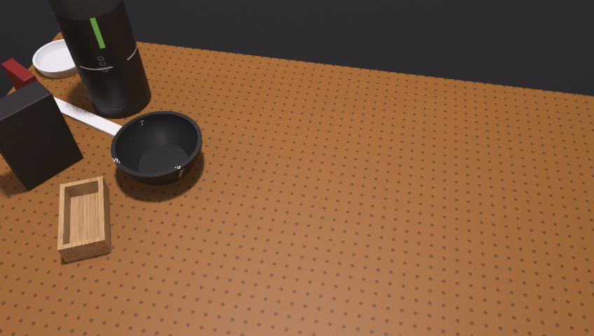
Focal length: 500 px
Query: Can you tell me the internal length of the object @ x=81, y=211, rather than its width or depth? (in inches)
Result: 3
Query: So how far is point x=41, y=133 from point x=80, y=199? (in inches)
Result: 3
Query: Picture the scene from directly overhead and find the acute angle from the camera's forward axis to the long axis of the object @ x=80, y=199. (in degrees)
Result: 15
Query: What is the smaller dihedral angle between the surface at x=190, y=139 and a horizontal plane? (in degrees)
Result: 62
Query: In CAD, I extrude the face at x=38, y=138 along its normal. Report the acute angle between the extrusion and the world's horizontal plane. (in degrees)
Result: 0
